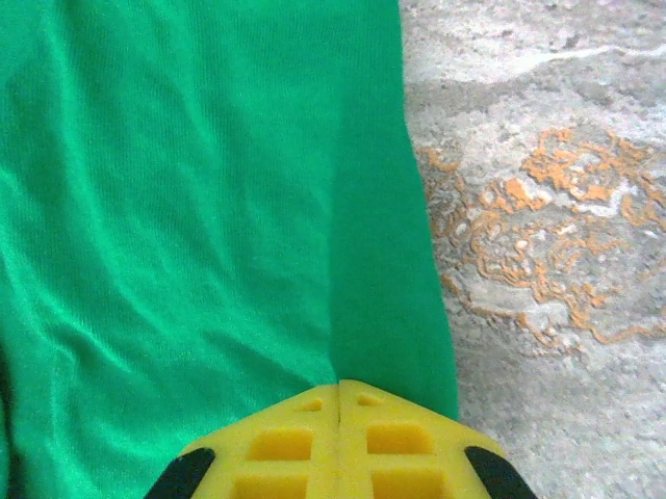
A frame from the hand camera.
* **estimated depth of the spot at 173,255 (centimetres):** 10
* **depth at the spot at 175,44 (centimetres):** 10
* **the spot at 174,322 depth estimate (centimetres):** 10
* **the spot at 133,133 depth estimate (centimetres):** 10
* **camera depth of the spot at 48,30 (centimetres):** 10
